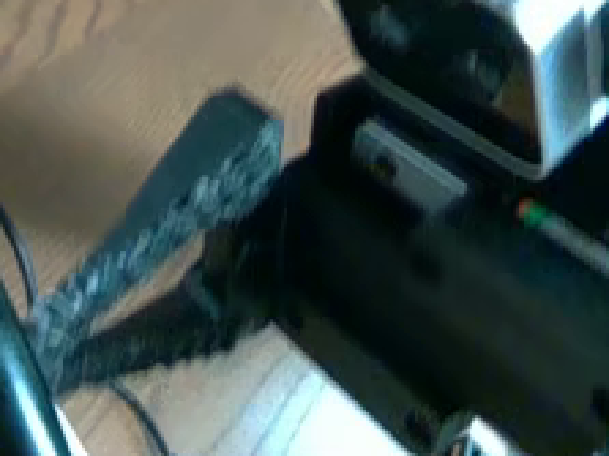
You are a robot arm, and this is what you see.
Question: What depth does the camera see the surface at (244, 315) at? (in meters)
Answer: 0.223 m

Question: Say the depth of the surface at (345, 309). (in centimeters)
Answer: 21.0 cm

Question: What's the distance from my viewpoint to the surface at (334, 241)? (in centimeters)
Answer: 20.7 cm

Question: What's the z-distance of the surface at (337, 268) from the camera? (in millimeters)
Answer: 208 mm

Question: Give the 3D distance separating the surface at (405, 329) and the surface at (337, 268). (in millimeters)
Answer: 21 mm

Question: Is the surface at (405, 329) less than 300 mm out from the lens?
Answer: yes

